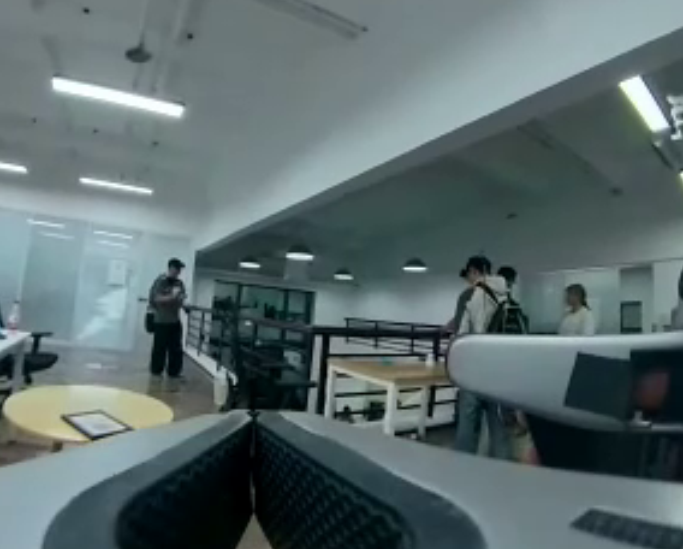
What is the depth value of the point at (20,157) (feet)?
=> ~16.0 ft.
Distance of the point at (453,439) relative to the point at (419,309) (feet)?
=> ~16.4 ft.
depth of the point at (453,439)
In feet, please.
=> ~12.0 ft.
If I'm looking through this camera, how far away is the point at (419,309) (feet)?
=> ~28.0 ft.
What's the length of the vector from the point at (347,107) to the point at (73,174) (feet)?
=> ~18.9 ft.
